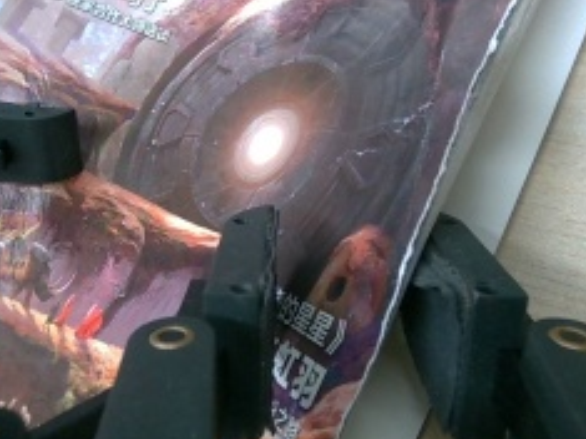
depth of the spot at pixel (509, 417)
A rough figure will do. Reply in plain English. The z-distance from the camera to the spot at pixel (509, 417) is 7 centimeters.
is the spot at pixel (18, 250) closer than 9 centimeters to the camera no
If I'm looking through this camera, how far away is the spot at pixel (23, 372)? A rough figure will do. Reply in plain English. The spot at pixel (23, 372) appears at a camera distance of 16 centimeters.
